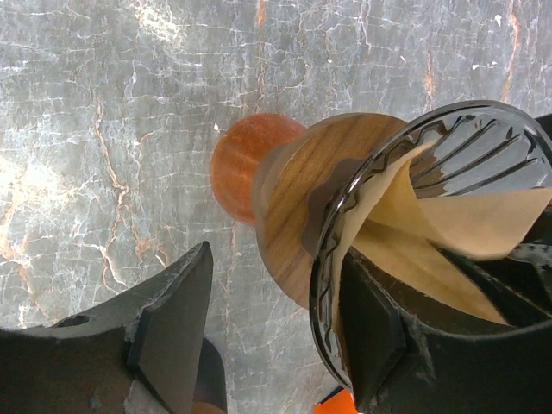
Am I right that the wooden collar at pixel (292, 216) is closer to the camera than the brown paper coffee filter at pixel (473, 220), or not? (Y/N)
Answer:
N
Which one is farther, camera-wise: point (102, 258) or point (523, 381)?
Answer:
Of point (102, 258) and point (523, 381), the one farther from the camera is point (102, 258).
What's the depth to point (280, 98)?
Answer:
Point (280, 98) appears at a camera distance of 11.5 inches.
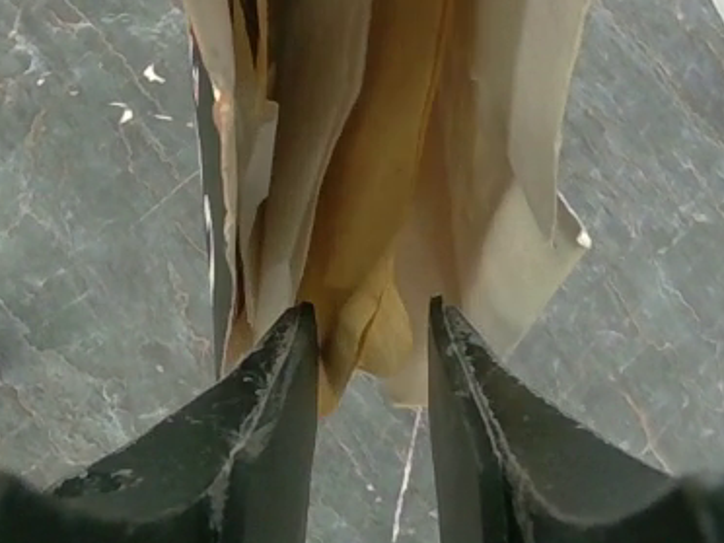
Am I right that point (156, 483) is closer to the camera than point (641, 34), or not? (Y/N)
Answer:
Y
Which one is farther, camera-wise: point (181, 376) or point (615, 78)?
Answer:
Of point (181, 376) and point (615, 78), the one farther from the camera is point (615, 78).
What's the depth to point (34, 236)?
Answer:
Point (34, 236) appears at a camera distance of 15.2 inches.
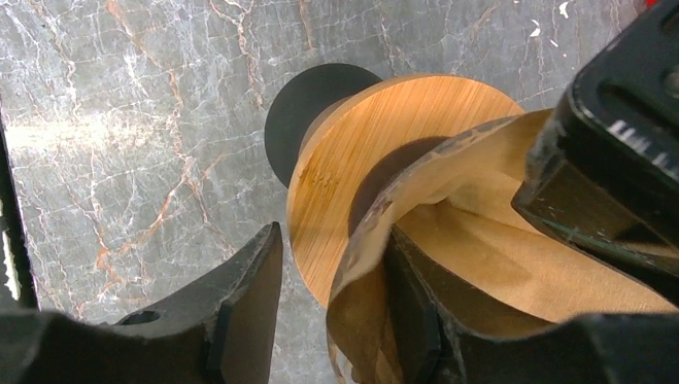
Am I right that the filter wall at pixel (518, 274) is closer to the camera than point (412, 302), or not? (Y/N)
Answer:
N
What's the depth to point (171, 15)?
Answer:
Point (171, 15) appears at a camera distance of 9.7 inches.
